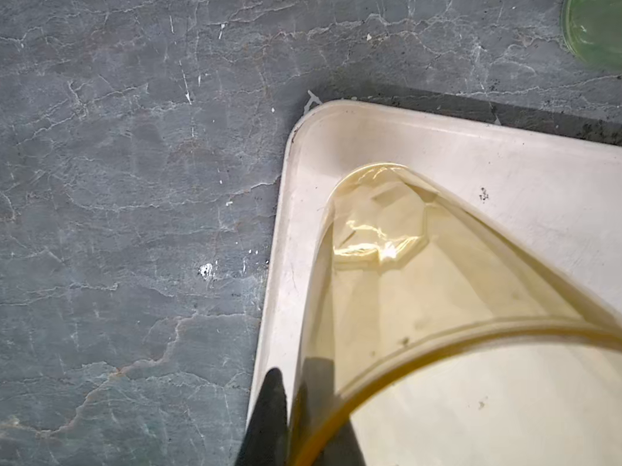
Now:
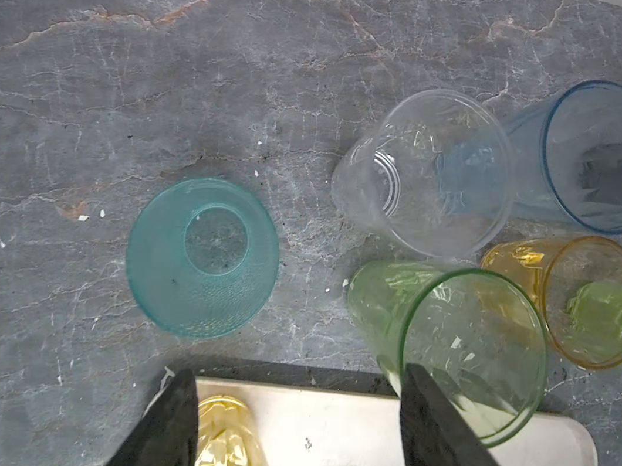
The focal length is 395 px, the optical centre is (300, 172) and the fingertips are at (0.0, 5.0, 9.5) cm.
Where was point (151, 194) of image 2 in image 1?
out of view
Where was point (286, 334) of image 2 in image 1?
[466, 57]
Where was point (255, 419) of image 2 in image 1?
[418, 159]
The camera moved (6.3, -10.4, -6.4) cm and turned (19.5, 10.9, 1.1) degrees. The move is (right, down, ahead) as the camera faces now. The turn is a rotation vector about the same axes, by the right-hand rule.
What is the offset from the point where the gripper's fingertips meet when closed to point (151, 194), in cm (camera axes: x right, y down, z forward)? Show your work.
Match in image 1: out of view, so can't triangulate
Depth by eye ≈ 31.6 cm
Right of the camera = (x - centre x) · depth / focal length = (151 - 300) · 31.6 / 395 = -11.9 cm
Down from the camera = (y - centre y) · depth / focal length = (194 - 172) · 31.6 / 395 = 1.8 cm
From the fingertips = (right, down, depth) - fingertips = (-11.9, 1.8, 31.6) - (0.0, 5.0, 9.5) = (-11.9, -3.2, 22.1) cm
Between the fingers? no
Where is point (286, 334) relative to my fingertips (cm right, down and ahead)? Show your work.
Match in image 1: (466, 57)
Lens distortion: small, but non-square pixels can throw off triangulation
Depth by eye ≈ 32.2 cm
Right of the camera ≈ -1.2 cm
Down from the camera ≈ 12.4 cm
From the fingertips = (right, down, depth) - fingertips = (-1.2, 12.4, 32.2) - (0.0, 5.0, 9.5) = (-1.2, 7.4, 22.7) cm
Between the fingers? no
